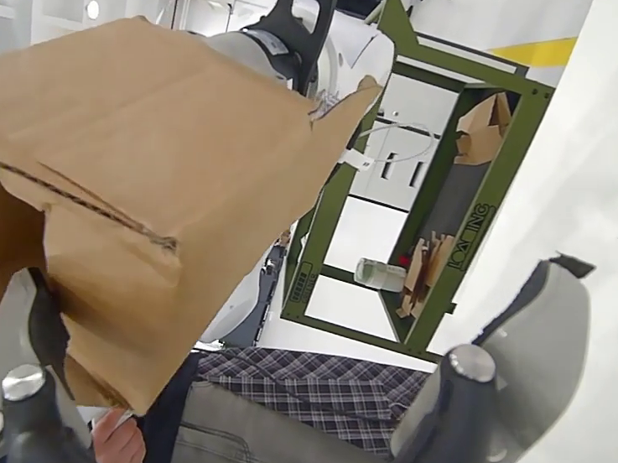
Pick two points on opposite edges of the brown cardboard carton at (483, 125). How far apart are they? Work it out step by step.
Real size ≈ 14.1 cm
Edges: (481, 164), (485, 99)
Size in pixels = sqrt((485 - 481)^2 + (164 - 99)^2) = 65 px
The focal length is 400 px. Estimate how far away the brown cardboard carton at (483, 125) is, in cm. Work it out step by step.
Distance from the camera = focal length * real size / size in pixels = 400 * 14.1 / 65 = 86.8 cm
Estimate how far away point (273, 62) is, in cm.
21.7
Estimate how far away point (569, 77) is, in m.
0.404
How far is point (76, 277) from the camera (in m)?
0.106
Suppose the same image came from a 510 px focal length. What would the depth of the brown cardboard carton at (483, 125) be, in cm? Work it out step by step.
Distance from the camera = focal length * real size / size in pixels = 510 * 14.1 / 65 = 110.6 cm
